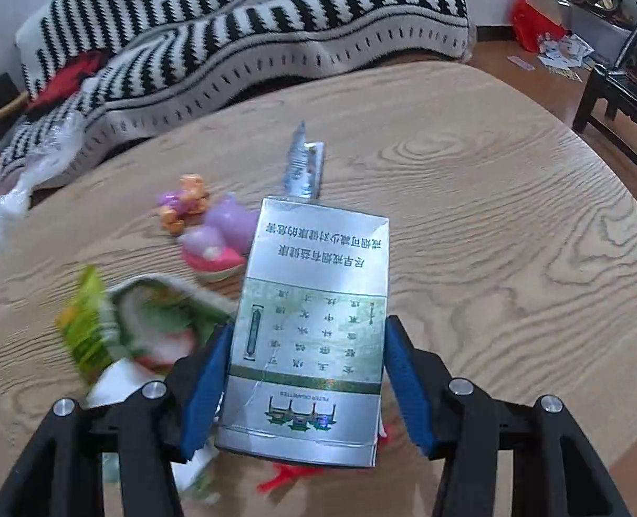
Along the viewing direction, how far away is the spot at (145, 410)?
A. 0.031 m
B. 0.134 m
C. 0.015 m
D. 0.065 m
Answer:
D.
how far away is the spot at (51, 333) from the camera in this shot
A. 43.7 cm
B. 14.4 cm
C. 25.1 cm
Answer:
C.
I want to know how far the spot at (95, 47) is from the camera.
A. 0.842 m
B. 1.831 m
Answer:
A.
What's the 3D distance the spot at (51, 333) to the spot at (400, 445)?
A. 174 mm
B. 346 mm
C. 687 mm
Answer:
B.
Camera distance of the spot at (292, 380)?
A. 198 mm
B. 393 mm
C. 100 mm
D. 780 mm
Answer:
C.
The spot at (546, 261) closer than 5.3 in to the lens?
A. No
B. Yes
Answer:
A.
